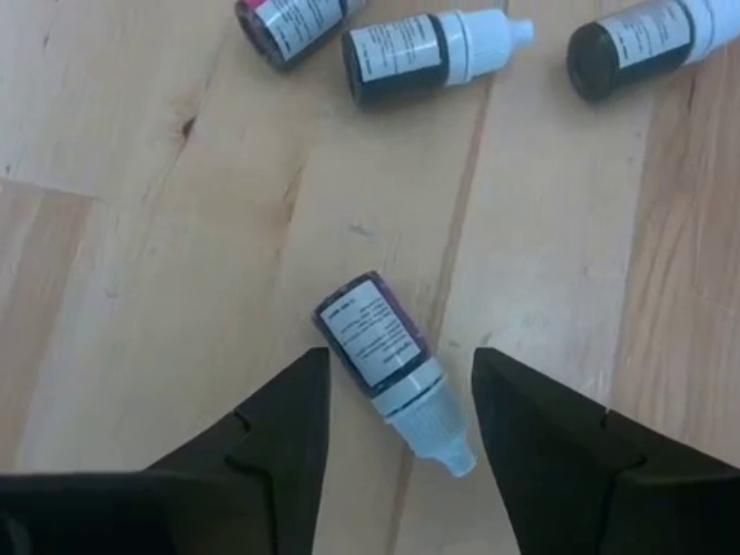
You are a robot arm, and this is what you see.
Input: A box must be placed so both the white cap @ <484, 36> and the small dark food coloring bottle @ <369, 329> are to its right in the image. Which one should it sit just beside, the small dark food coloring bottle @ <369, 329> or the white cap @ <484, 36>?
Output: the small dark food coloring bottle
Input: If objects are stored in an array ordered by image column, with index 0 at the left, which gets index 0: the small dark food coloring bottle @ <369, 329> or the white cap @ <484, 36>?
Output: the small dark food coloring bottle
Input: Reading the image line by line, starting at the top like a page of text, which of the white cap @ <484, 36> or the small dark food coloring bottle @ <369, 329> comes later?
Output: the small dark food coloring bottle
